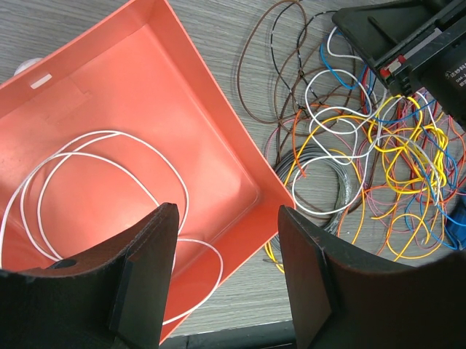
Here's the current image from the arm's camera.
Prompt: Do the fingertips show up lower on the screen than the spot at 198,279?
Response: No.

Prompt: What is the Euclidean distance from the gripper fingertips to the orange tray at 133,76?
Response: My estimate: 6.0 in.

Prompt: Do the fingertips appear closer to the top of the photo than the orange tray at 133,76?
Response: No.

